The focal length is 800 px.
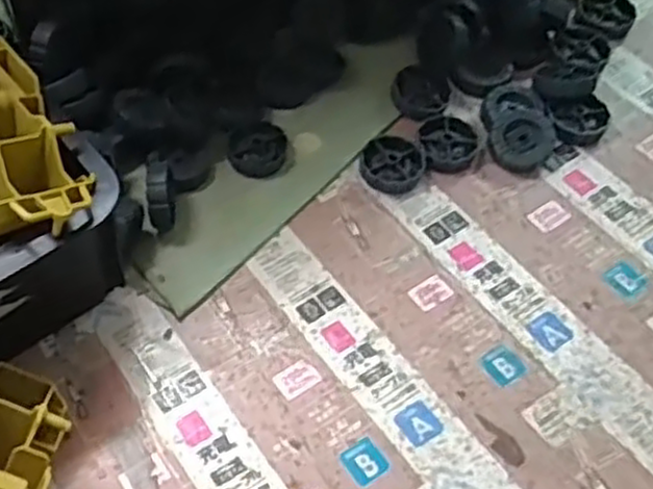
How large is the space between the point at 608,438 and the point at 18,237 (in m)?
0.309

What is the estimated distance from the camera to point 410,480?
1.347 ft

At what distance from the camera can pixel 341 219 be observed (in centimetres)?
49.7

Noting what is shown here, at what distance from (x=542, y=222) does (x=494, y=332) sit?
8.4 cm

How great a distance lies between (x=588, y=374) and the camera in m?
0.450

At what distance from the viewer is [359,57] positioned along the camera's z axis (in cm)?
57.0

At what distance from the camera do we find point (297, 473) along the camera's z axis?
406mm

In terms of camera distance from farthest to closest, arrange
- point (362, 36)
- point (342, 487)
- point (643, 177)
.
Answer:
point (362, 36), point (643, 177), point (342, 487)

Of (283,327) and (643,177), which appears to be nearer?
(283,327)

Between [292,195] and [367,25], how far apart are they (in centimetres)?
15.1

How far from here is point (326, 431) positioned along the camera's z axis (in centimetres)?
41.9

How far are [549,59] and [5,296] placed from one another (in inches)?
15.43

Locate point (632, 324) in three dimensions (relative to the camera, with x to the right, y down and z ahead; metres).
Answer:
(0.165, 0.043, 0.469)

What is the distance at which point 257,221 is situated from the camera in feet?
1.603

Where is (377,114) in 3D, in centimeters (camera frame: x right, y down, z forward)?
(3.3, -8.6, 54.4)

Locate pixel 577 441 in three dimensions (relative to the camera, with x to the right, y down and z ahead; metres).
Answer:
(0.124, 0.100, 0.429)

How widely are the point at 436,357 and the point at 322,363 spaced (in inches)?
2.45

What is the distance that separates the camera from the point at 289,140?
52.3 centimetres

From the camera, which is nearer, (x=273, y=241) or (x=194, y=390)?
(x=194, y=390)

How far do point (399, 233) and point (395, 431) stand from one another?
0.408 feet

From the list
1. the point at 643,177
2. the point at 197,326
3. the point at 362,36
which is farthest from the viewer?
the point at 362,36

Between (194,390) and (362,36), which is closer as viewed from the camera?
(194,390)

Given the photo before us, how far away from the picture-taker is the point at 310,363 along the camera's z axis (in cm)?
44.0
